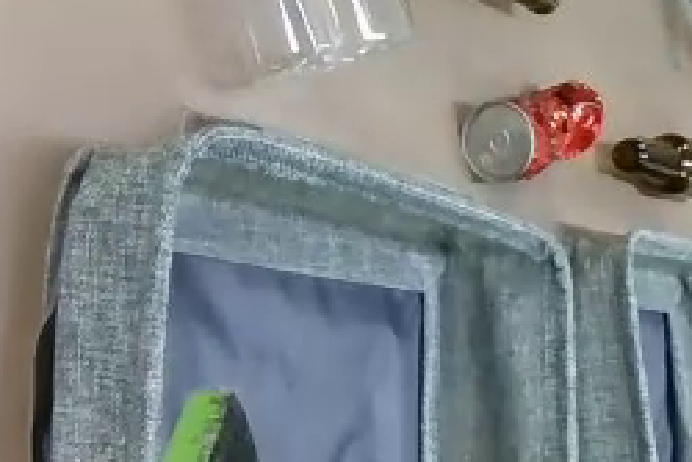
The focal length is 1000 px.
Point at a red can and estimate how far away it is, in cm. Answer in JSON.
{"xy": [513, 139], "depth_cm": 61.3}
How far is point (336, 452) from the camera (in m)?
0.485
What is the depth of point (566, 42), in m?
0.783
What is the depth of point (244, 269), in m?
0.453
